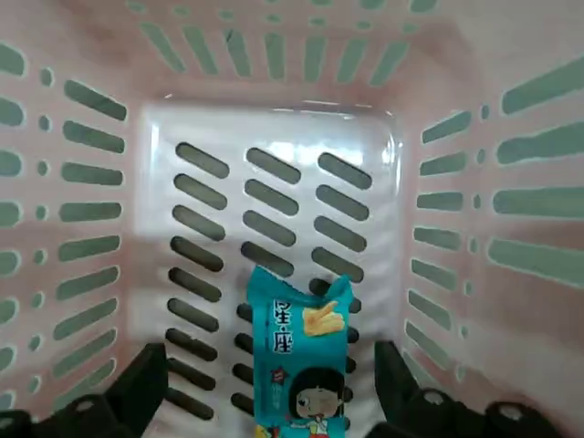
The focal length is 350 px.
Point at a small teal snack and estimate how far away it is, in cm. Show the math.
Position in the image: (300, 357)
Edges: (254, 352), (347, 352)
Size in the image = 347 - 254 = 93 px
True size ≈ 4.6 cm
Distance = focal length × true size / size in the image = 350 × 4.6 / 93 = 17.3 cm
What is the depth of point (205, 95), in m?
0.198
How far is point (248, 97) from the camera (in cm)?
19.8
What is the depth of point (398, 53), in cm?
14.8
